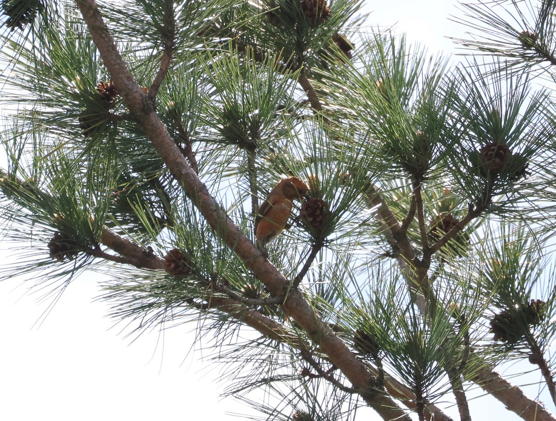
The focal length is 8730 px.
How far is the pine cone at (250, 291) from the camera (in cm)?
1493.4
